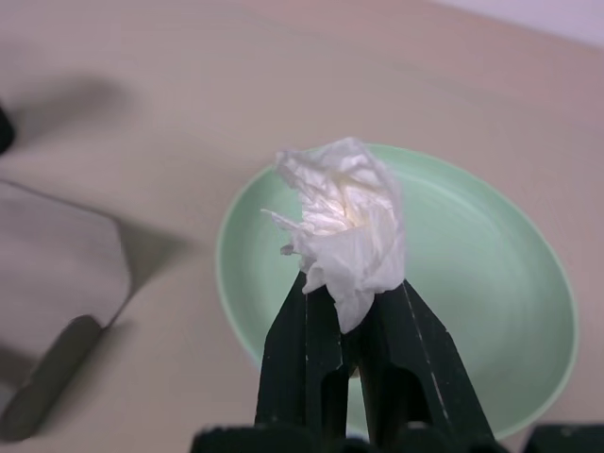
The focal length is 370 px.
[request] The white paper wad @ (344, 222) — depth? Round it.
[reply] About 8 cm.
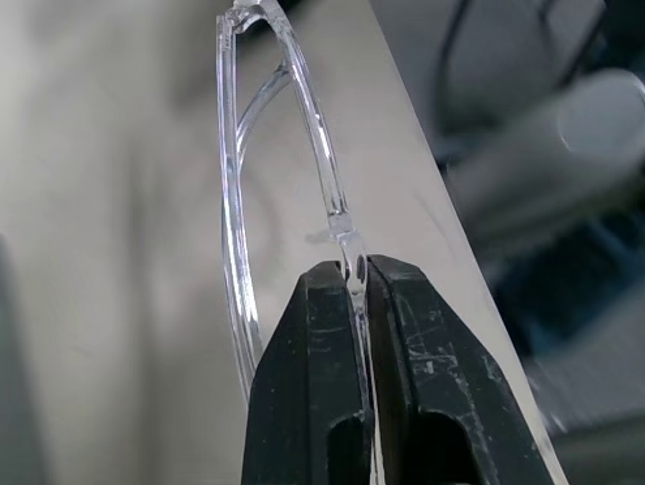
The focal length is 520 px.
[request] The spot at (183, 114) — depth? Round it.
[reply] About 17 cm.
